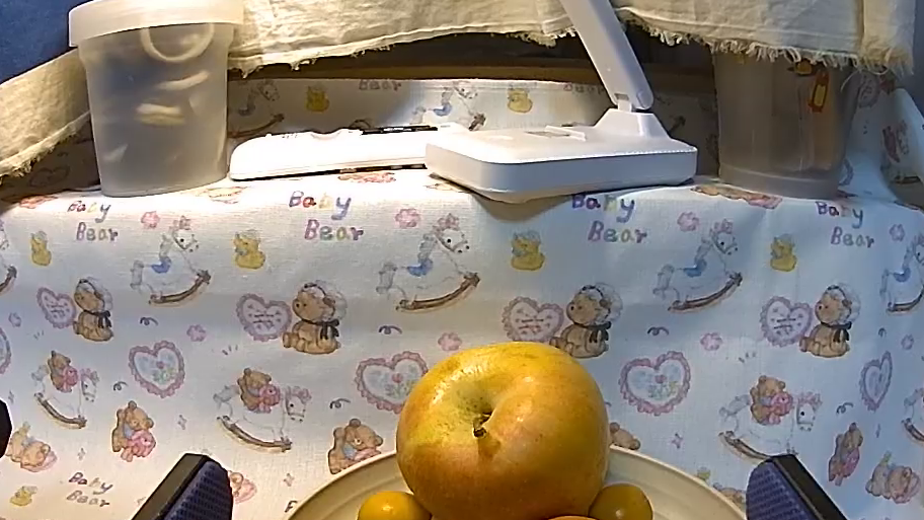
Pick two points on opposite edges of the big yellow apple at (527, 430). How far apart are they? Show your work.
Actual span: about 8.2 cm
Opposite edges: (404, 478), (603, 401)
Span in pixels = sqrt((603 - 404)^2 + (478 - 401)^2) = 213 px
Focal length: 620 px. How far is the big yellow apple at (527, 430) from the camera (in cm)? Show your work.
Depth = focal length * actual span / span in pixels = 620 * 8.2 / 213 = 23.9 cm
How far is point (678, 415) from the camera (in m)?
0.302
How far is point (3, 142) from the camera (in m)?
0.256
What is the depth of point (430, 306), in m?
0.293
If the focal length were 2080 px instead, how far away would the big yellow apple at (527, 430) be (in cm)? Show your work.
Depth = focal length * actual span / span in pixels = 2080 * 8.2 / 213 = 80.1 cm
